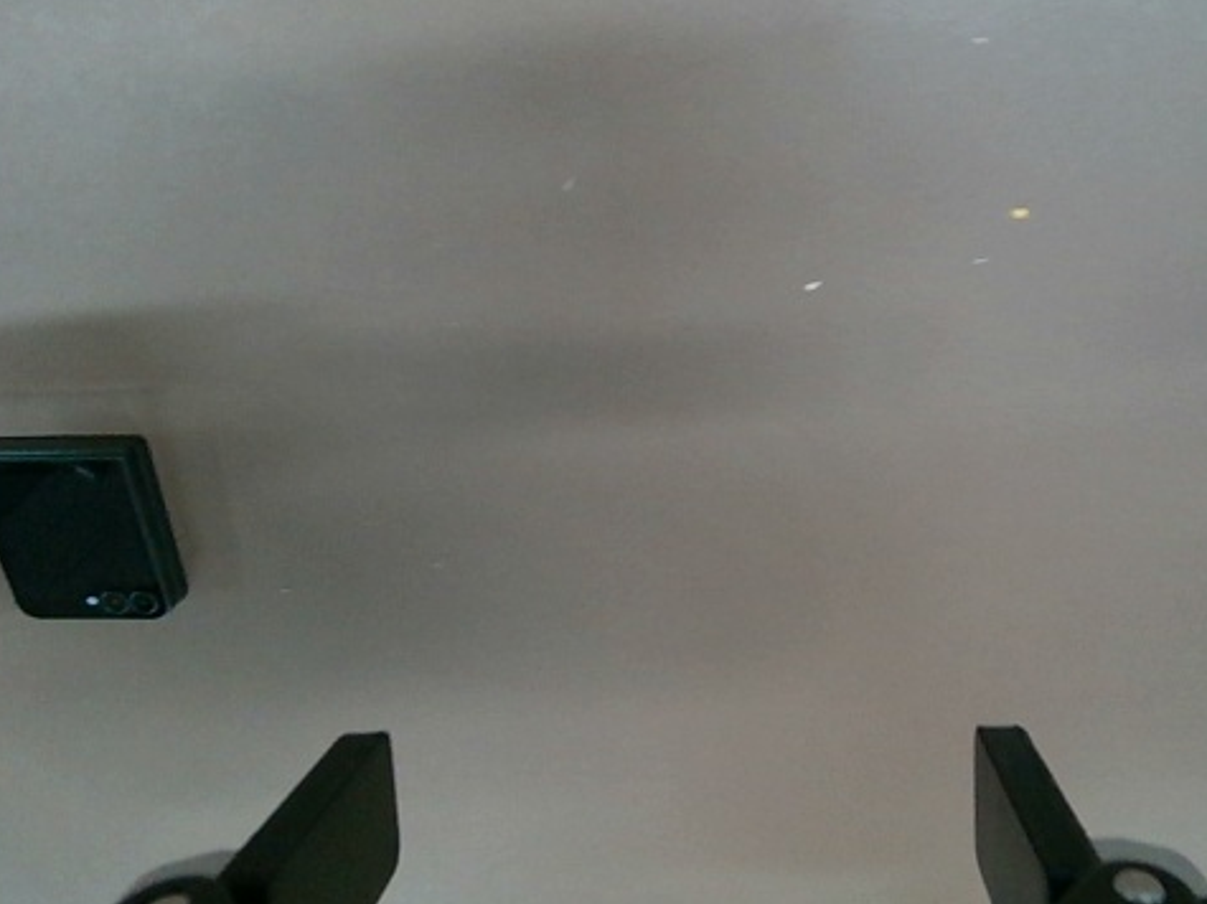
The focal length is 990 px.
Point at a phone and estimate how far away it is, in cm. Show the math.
Position in the image: (72, 524)
Edges: (49, 438), (104, 618)
Size in pixels = sqrt((104 - 49)^2 + (618 - 438)^2) = 188 px
Physical size: about 8.4 cm
Depth = focal length * physical size / size in pixels = 990 * 8.4 / 188 = 44.2 cm
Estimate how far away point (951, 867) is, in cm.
47.7
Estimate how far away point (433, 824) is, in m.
0.485
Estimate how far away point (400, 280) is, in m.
0.381
